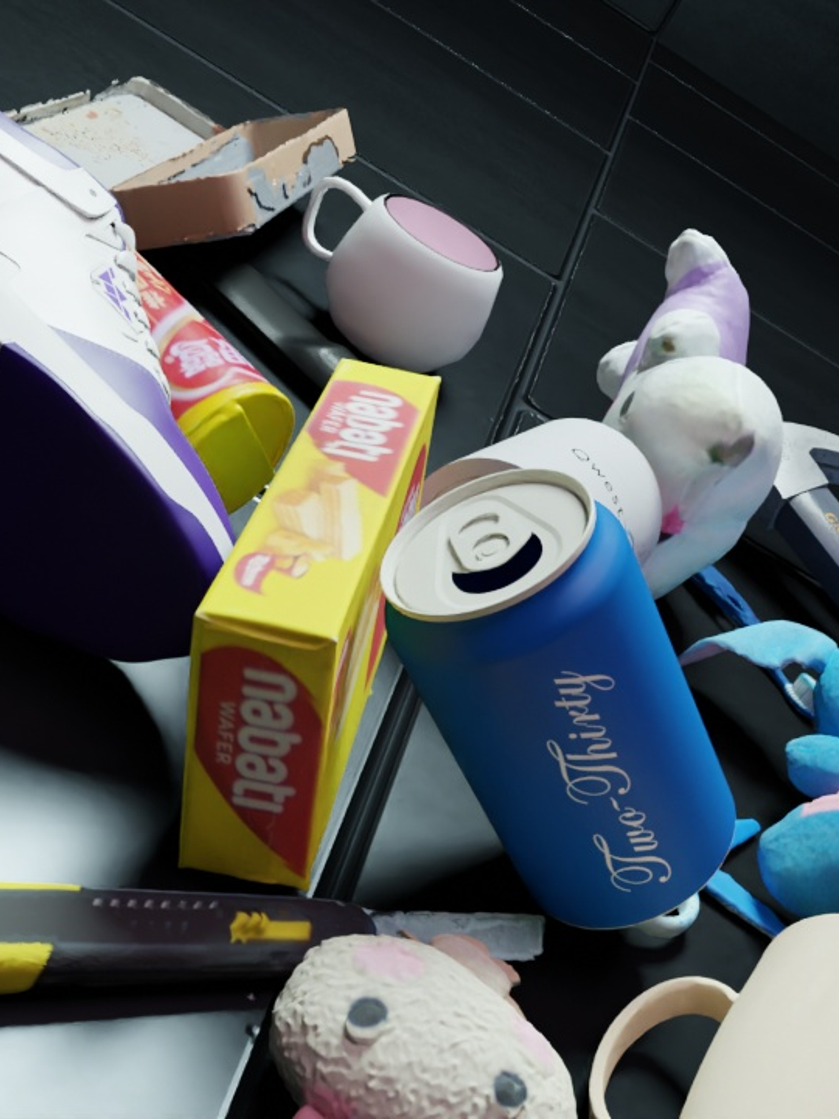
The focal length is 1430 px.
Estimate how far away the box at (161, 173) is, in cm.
78.9
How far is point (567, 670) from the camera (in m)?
0.424
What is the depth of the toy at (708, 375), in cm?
74.0
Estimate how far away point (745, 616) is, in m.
0.741
